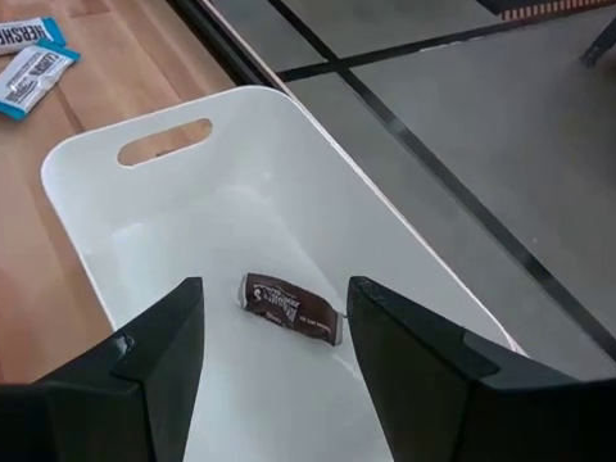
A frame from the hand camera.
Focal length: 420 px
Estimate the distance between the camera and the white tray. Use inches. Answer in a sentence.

The range from the camera to the white tray is 11.3 inches.

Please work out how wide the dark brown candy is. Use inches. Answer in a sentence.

Side to side, the width of the dark brown candy is about 0.9 inches.

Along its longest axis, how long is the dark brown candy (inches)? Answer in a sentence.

The physical length of the dark brown candy comes to roughly 2.4 inches.

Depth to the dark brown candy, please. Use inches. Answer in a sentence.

The distance between the lens and the dark brown candy is 9.1 inches.

